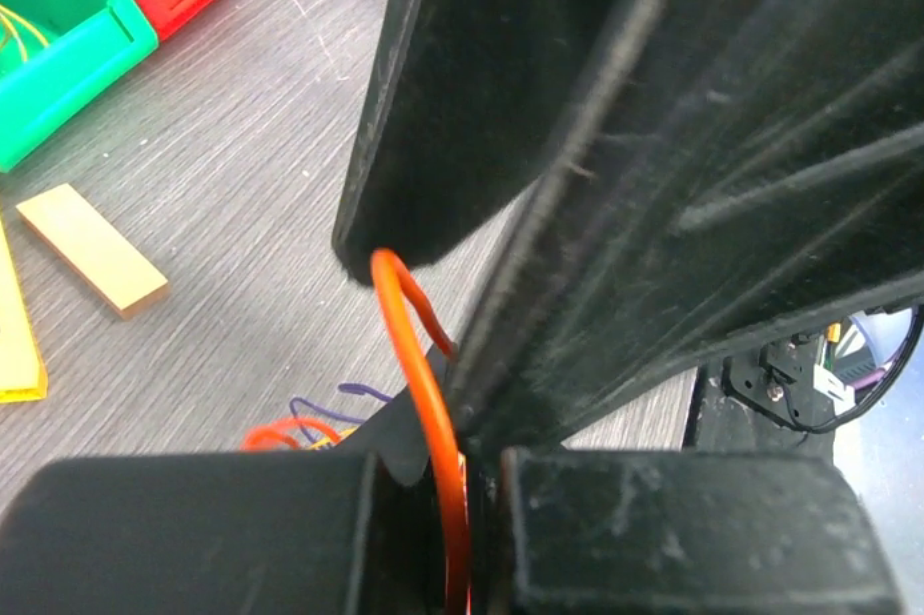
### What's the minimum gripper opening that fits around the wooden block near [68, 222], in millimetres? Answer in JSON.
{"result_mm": 27}

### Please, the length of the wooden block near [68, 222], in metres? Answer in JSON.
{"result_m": 0.078}

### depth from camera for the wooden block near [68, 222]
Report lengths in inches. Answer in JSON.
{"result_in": 11.0}

